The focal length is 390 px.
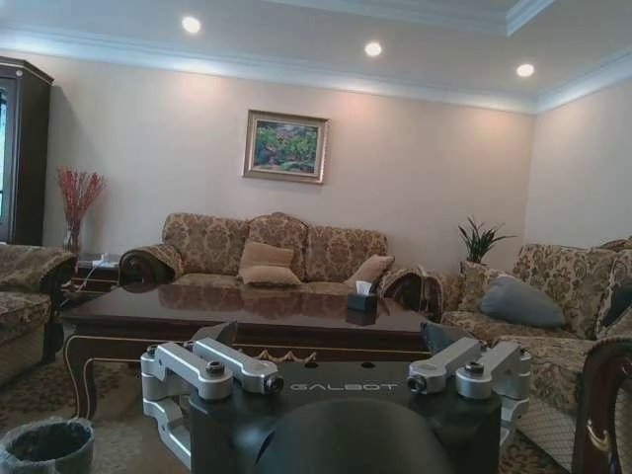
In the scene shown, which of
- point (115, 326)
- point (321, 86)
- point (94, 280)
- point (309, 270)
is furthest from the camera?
point (321, 86)

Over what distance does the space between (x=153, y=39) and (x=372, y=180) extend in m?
2.488

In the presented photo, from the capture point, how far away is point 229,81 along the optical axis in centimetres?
376.6

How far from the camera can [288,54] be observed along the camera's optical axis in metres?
3.691

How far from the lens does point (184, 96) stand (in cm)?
372.3

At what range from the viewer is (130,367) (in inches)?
92.68

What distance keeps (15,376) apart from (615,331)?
109.46 inches

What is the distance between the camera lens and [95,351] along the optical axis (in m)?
1.642

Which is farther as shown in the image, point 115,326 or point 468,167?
point 468,167

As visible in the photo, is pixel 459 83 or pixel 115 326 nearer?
pixel 115 326

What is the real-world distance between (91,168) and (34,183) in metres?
0.482

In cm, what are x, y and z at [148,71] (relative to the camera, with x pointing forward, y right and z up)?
(368.1, -155.9, 161.6)

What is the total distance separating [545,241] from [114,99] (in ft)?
14.531

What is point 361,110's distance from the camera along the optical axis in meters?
3.914

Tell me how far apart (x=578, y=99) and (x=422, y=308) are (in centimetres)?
251.7

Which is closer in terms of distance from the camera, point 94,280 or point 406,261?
point 94,280

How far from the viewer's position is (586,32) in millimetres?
2879

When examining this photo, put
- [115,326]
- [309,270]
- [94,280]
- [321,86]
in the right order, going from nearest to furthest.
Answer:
1. [115,326]
2. [94,280]
3. [309,270]
4. [321,86]

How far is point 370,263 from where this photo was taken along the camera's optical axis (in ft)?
10.852

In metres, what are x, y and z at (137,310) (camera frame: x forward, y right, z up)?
(1.742, -0.784, -0.321)

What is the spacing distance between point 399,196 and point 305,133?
114.6 centimetres

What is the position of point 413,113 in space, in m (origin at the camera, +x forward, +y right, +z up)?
(3.972, 1.052, 1.308)

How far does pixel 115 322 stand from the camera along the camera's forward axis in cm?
162.2
